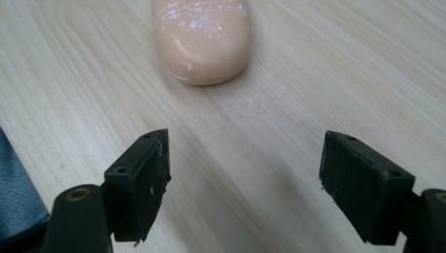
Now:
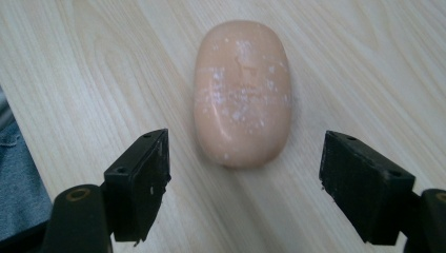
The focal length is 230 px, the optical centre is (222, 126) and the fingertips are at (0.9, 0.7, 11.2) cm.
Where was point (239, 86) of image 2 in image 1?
[193, 1]
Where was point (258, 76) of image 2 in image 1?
out of view
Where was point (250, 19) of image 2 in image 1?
out of view
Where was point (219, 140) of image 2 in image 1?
[179, 50]
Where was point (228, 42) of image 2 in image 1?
out of view
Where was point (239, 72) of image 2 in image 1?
out of view
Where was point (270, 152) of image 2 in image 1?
[234, 54]
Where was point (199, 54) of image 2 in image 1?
out of view
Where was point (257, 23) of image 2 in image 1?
out of view
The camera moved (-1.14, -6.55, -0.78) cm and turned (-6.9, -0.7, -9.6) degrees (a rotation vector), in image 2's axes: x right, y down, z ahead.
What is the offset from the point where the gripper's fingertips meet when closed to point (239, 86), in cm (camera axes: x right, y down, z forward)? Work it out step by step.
Same point in image 1: (193, 1)
Lens distortion: small
Without the rotation = (193, 1) rotated by (6.9, 0.7, 9.6) degrees = (219, -41)
Shift in y = -41 - 86 = -127 px
Pixels from centre = -41 - 126 = -167 px
Depth = (focal length * move down - pixels from centre * move ahead) / shift = (230 * (-6.55) - (-167) * (-0.78)) / (-127) = (-1506.5 - 130.26) / (-127) = -1636.76 / (-127) = 12.9 cm
Right of the camera = (x - centre x) * depth / focal length = (239 - 222) * 12.9 / 230 = 1.0 cm
Down from the camera = (y - centre y) * depth / focal length = (86 - 126) * 12.9 / 230 = -2.2 cm
From the fingertips = (right, down, depth) - fingertips = (1.0, -2.2, 12.9) - (0.9, 0.7, 11.2) = (0.1, -2.9, 1.7) cm
Between the fingers? no
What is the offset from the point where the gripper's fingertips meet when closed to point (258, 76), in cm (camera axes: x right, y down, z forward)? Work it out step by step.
Same point in image 1: out of view, so can't triangulate
Depth by eye: about 12.9 cm
Right of the camera = (x - centre x) * depth / focal length = (258 - 222) * 12.9 / 230 = 2.0 cm
Down from the camera = (y - centre y) * depth / focal length = (76 - 126) * 12.9 / 230 = -2.8 cm
From the fingertips = (right, down, depth) - fingertips = (2.0, -2.8, 12.9) - (0.9, 0.7, 11.2) = (1.1, -3.5, 1.7) cm
Between the fingers? no
